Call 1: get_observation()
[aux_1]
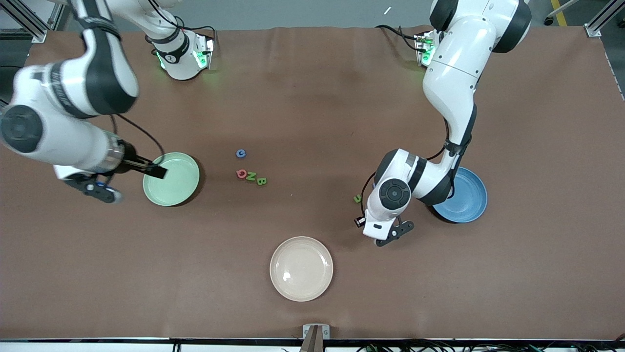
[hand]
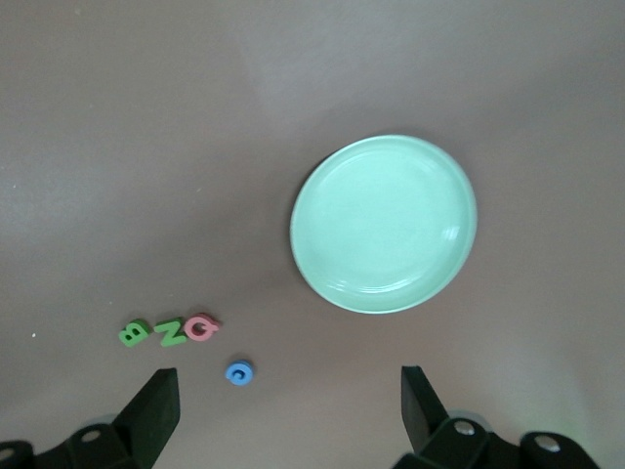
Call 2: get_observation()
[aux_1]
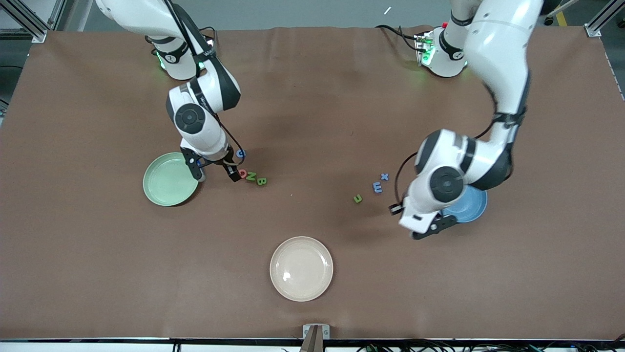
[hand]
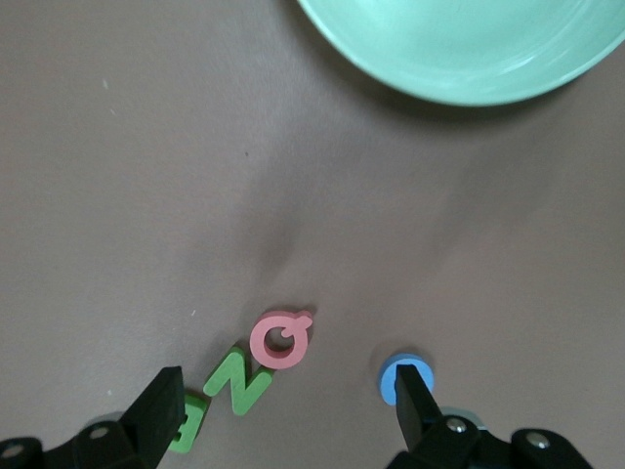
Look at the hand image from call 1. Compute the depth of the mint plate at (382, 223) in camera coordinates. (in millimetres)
423
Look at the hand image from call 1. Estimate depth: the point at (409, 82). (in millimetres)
381
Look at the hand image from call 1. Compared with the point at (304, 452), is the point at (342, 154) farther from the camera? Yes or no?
no
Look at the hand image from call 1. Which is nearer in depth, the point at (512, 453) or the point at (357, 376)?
point at (512, 453)
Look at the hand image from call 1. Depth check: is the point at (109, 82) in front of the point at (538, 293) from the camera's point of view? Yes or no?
yes
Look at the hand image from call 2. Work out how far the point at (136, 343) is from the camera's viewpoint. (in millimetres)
217
